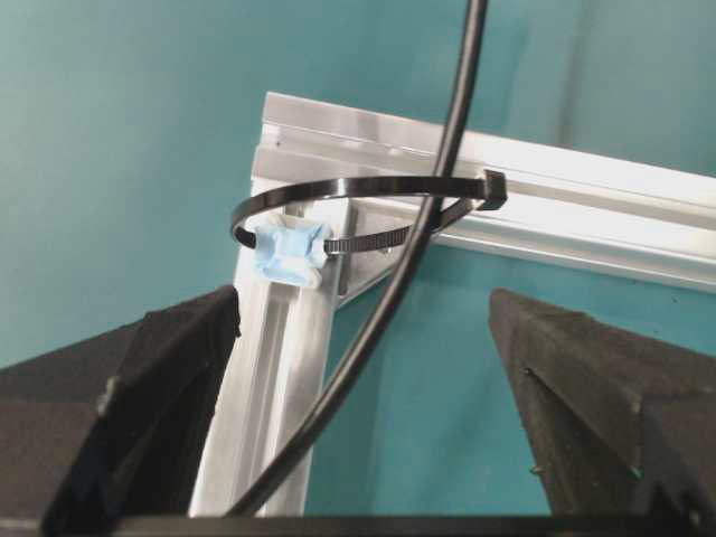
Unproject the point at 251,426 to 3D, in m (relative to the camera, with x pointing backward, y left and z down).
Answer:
(-0.194, 0.027, 0.040)

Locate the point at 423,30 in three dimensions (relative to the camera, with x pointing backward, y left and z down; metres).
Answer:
(-0.263, -0.025, -0.090)

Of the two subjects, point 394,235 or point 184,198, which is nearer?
point 394,235

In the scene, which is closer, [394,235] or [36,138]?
[394,235]

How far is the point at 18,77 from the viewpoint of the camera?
0.24 m

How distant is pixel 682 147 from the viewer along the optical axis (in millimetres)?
265

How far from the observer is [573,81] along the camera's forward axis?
0.27 m

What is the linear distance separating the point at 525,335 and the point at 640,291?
5.44 inches

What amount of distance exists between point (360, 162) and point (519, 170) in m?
0.05

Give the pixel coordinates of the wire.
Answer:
(431, 214)

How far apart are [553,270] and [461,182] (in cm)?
9.5

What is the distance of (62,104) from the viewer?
239 mm

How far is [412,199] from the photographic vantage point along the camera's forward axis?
0.22m

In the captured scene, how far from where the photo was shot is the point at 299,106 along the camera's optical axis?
218mm

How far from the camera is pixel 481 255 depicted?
245mm

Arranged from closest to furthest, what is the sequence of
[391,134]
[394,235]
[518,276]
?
[394,235], [391,134], [518,276]

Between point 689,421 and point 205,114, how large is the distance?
0.653ft

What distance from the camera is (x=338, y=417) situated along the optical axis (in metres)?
0.23
